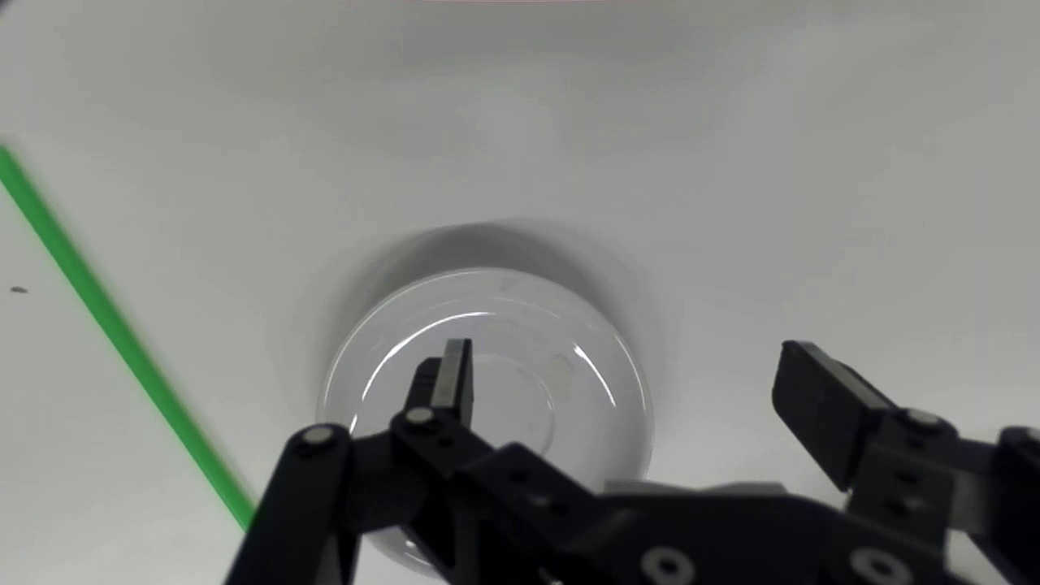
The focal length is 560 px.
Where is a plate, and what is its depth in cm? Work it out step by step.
Location: (561, 400)
Opposite edges: (350, 334), (648, 402)
Apparent size = √((648 − 350)² + (402 − 334)²) = 306 px
Physical size ≈ 13.9 cm
Depth = focal length × physical size / apparent size = 560 × 13.9 / 306 = 25.4 cm
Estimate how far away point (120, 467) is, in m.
0.262
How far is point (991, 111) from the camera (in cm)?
23.4
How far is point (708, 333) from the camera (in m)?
0.250
